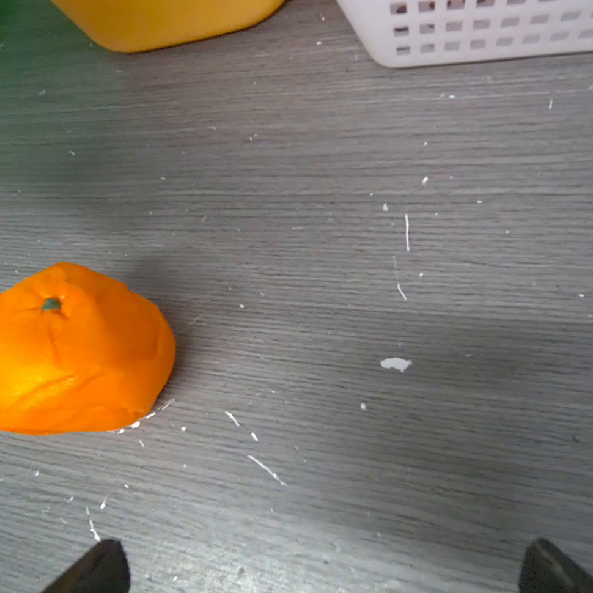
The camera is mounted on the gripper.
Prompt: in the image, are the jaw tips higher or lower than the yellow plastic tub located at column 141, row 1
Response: lower

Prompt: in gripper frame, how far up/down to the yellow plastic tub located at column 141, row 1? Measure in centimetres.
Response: up by 13.0 centimetres

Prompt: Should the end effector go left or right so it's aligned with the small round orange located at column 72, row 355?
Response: left

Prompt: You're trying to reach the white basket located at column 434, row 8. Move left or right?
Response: right

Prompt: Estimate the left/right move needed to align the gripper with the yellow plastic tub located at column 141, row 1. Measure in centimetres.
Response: left by 9.4 centimetres

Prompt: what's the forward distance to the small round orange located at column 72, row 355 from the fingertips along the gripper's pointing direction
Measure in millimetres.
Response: about 63 millimetres

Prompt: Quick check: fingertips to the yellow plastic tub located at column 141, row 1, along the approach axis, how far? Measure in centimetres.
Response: about 18.3 centimetres

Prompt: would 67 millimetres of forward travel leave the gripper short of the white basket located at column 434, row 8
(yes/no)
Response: yes

